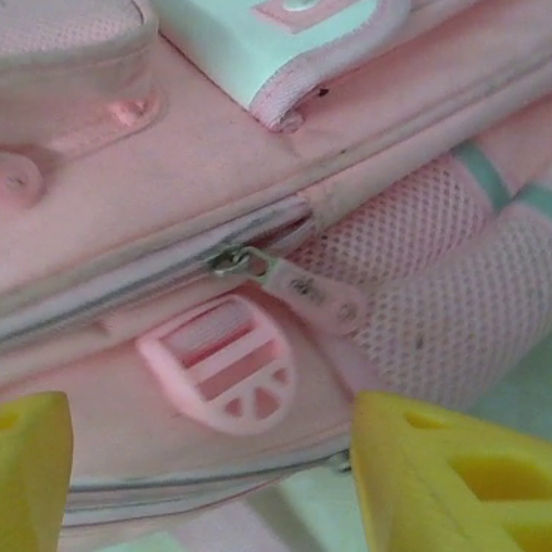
What three-part shift, in the hand's frame, reaches the bag at (70, 143) in meters?
left: 0.038, up: 0.017, forward: 0.082
